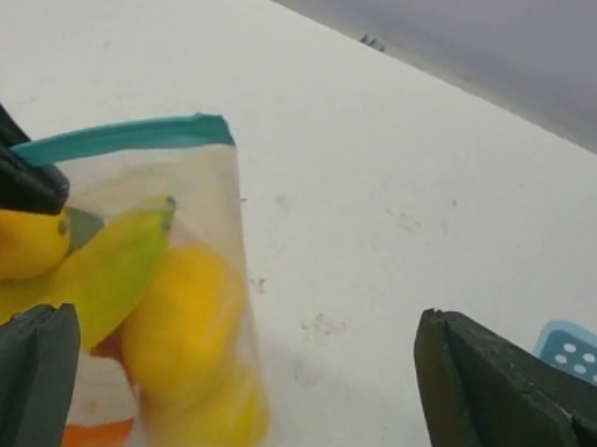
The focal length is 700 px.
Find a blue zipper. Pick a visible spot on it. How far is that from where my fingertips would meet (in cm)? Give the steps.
Where the fingertips would meet: at (243, 315), depth ≈ 14.9 cm
Blue zipper: at (179, 133), depth ≈ 28.2 cm
Ahead = object depth − fingertip depth = 28.2 − 14.9 = 13.3 cm
Right of the fingertips ≈ -2.8 cm
Down from the fingertips ≈ -5.7 cm
Total distance = √(ahead² + right² + down²) = √(13.3² + (-2.8)² + (-5.7)²) = 14.7 cm
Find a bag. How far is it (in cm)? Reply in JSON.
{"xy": [136, 259], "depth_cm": 31.3}
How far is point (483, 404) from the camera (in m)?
0.106
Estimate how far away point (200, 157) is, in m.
0.290
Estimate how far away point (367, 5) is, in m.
0.842
